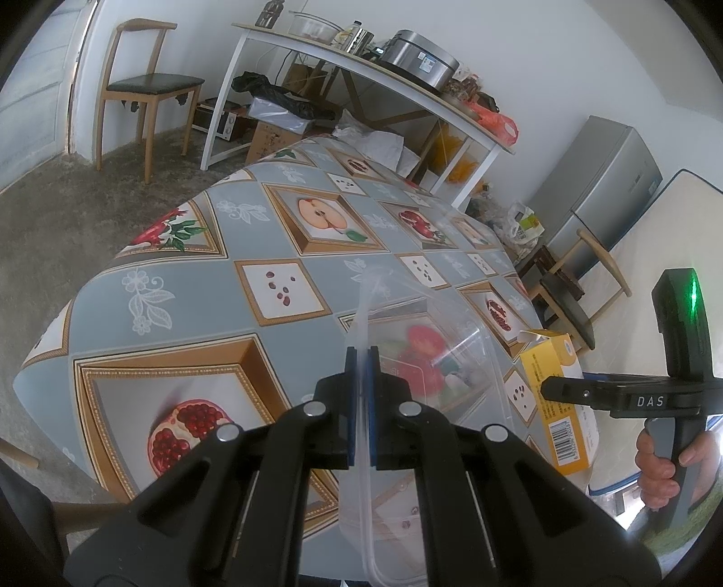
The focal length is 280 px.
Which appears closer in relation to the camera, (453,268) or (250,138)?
(453,268)

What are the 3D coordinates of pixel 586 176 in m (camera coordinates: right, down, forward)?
(1.623, -0.817, 1.423)

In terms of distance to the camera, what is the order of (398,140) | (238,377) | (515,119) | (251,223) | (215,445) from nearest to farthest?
1. (215,445)
2. (238,377)
3. (251,223)
4. (398,140)
5. (515,119)

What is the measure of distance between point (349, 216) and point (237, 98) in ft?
5.970

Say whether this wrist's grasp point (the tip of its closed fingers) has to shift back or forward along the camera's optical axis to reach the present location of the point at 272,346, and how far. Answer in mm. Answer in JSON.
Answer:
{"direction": "forward", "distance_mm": 53}

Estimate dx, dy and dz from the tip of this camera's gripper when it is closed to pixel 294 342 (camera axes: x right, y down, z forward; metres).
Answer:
(-0.050, 0.004, 0.065)

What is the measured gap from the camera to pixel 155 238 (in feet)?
0.611

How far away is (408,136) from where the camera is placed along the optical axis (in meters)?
1.740

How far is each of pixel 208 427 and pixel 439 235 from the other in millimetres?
480

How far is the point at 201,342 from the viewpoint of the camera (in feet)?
0.510

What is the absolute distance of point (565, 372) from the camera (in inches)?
8.52

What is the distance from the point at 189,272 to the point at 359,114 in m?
1.850

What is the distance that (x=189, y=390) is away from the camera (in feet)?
0.429

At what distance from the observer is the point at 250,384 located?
0.156 m

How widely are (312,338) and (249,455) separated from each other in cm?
13.8

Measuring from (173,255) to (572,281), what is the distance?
178.2 centimetres

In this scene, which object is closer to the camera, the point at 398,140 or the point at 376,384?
the point at 376,384

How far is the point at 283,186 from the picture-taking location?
34.1 centimetres

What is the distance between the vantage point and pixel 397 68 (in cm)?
77.3

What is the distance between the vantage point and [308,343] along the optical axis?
0.659 feet

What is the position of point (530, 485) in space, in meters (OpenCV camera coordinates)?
(0.046, 0.054, 0.052)

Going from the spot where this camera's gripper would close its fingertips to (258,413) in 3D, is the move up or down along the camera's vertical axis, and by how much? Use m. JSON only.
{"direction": "down", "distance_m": 0.039}

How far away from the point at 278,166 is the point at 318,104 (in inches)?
41.25

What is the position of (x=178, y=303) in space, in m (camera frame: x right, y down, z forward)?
(-0.128, 0.011, 0.163)

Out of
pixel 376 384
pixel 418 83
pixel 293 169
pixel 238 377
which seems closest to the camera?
pixel 376 384

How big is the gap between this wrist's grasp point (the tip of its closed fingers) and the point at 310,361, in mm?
72
